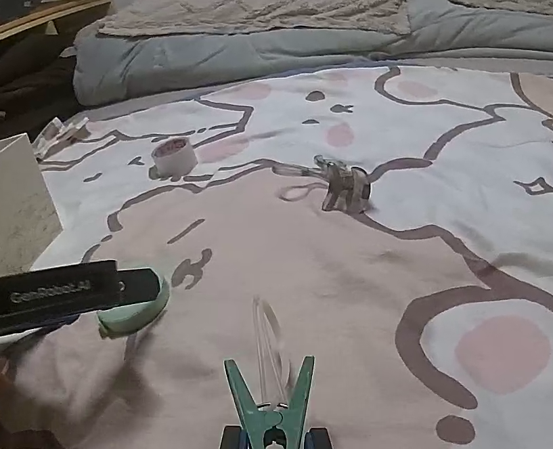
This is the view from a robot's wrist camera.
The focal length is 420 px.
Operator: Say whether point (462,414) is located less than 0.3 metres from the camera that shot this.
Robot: Yes
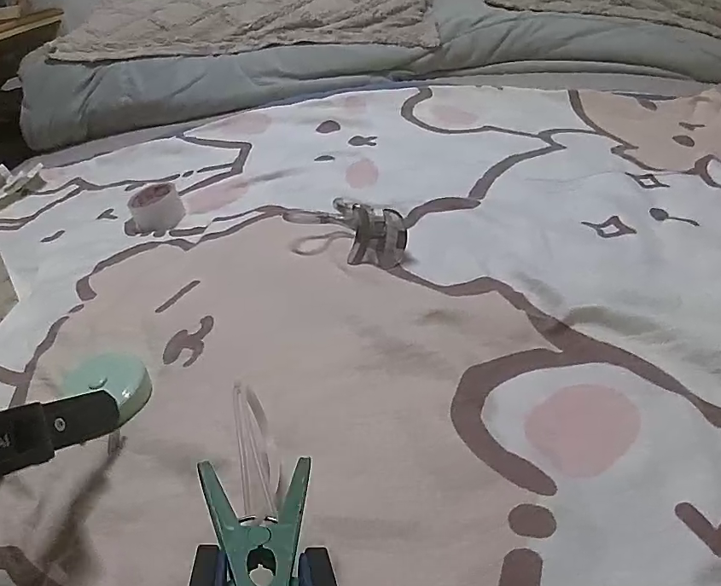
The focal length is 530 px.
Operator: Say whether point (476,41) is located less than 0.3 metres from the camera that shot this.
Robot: No
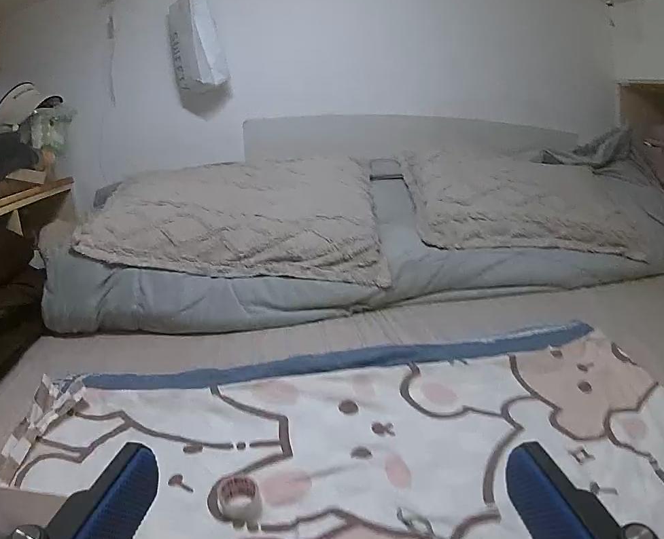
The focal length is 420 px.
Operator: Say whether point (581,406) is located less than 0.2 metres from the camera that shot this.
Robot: No
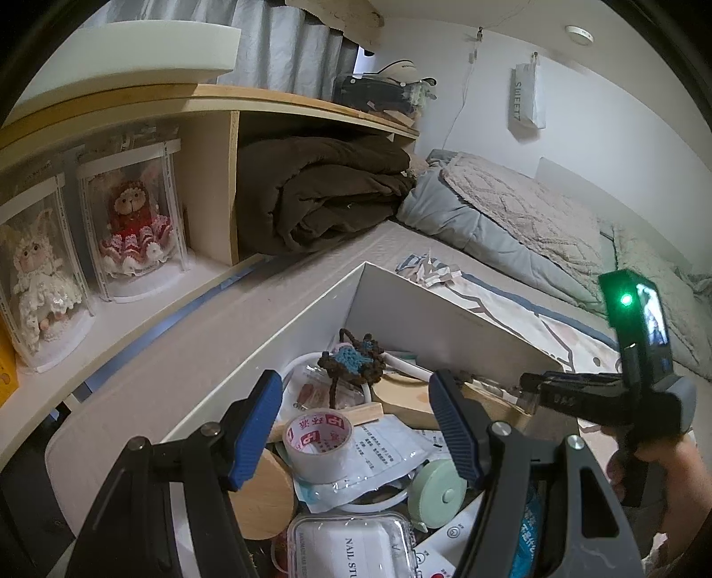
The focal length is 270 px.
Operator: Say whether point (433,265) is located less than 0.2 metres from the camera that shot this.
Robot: No
